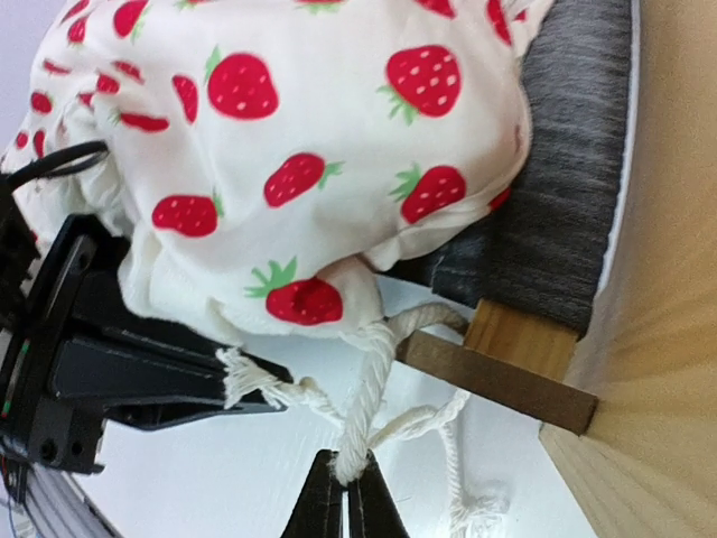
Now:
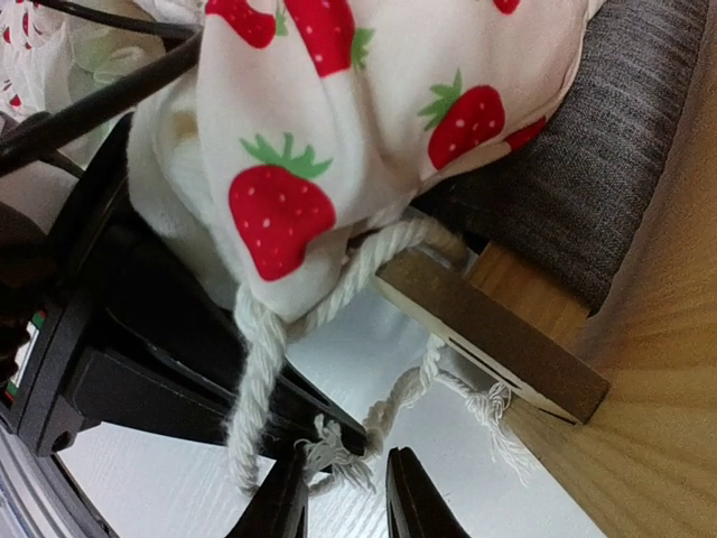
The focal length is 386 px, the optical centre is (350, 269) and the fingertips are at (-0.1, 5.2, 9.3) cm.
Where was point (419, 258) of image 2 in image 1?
[420, 335]
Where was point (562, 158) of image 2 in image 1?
[526, 208]
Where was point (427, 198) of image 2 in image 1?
[419, 269]
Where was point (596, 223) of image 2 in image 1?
[567, 258]
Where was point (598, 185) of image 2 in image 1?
[563, 223]
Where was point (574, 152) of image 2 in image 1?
[535, 200]
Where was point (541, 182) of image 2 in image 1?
[513, 236]
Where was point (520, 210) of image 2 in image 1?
[500, 266]
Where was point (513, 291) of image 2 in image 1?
[507, 340]
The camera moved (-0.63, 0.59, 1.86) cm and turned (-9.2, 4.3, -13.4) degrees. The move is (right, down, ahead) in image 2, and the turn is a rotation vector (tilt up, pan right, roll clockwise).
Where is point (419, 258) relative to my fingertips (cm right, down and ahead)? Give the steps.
Match in image 1: (420, 335)
Lens distortion: small
With the camera's turn undone = (420, 335) rotated by (9.2, -4.3, 13.4) degrees = (380, 283)
Shift in x = 380 - 419 = -39 px
Pixels from centre = 380 - 350 = 30 px
Depth = (focal length * move right - pixels from centre * move ahead) / shift = (386 * (-0.63) - 30 * 1.86) / (-39) = (-243.18 - 55.8) / (-39) = -298.98 / (-39) = 7.7 cm
Right of the camera = (x - centre x) * depth / focal length = (419 - 350) * 7.7 / 386 = 1.4 cm
Down from the camera = (y - centre y) * depth / focal length = (258 - 269) * 7.7 / 386 = -0.2 cm
Offset = (right, down, depth) - fingertips = (1.4, -0.2, 7.7) - (-0.1, 5.2, 9.3) = (1.5, -5.4, -1.6) cm
Between the fingers? no
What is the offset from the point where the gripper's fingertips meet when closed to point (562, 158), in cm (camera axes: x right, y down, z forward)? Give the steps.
Match in image 1: (526, 208)
Lens distortion: too large to triangulate
Depth ≈ 8.8 cm
Right of the camera ≈ 5.6 cm
Down from the camera ≈ -2.9 cm
Offset = (right, down, depth) - fingertips = (5.6, -2.9, 8.8) - (-0.1, 5.2, 9.3) = (5.7, -8.1, -0.5) cm
Between the fingers? no
